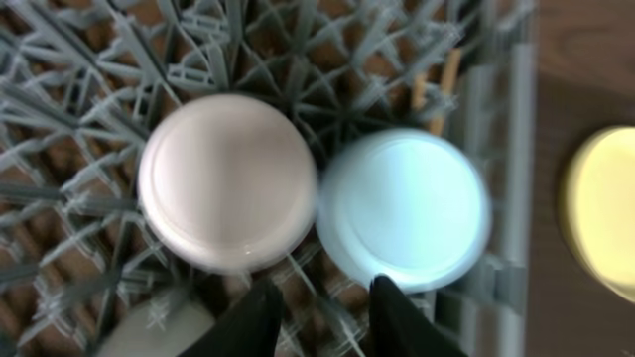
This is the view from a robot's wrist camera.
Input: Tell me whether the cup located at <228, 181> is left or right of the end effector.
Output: Left, I think.
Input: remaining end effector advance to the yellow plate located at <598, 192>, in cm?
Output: Roughly 23.6 cm.
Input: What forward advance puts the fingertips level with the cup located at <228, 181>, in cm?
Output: Estimated 9.1 cm.
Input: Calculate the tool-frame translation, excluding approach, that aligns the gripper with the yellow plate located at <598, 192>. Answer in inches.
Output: Go 12.0 in right and 3.7 in down.
